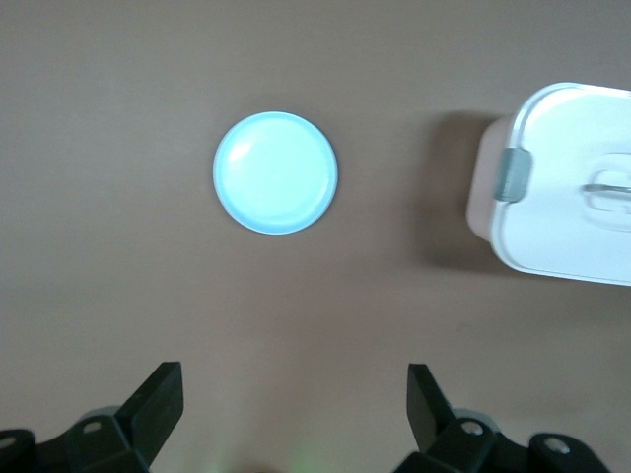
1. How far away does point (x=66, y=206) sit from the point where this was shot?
59.3 centimetres
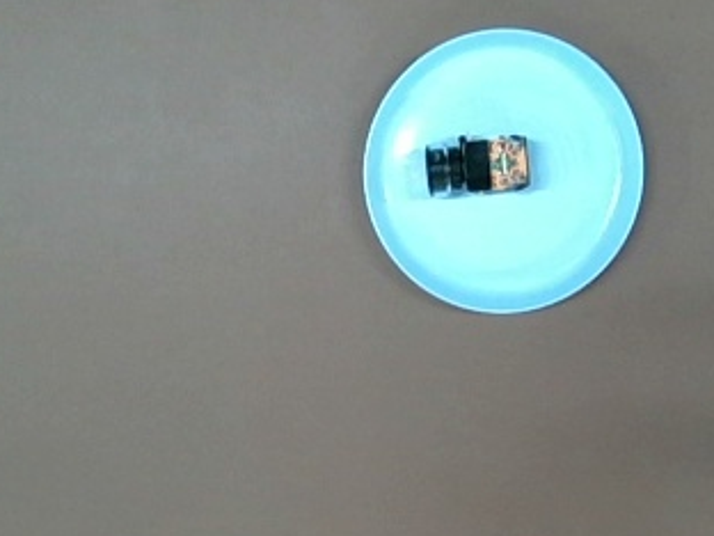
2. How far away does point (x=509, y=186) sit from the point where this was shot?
58.2 centimetres
